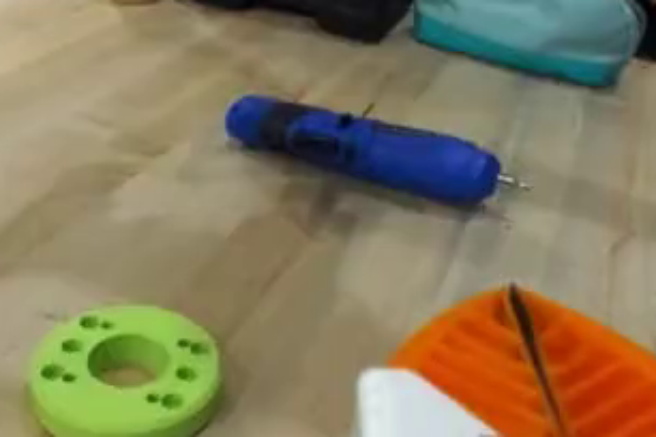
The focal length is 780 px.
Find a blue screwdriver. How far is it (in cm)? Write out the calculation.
Pixel: (369, 146)
Edge pixels: (225, 114), (503, 183)
Span in pixels = √((503 − 225)² + (183 − 114)²) = 286 px
True span ≈ 21.1 cm
Distance from the camera = focal length × true span ÷ span in pixels = 780 × 21.1 ÷ 286 = 57.5 cm
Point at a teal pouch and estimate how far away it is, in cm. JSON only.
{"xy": [526, 13], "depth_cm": 80.5}
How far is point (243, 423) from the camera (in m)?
0.372
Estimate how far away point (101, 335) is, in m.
0.380
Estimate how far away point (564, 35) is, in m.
0.793
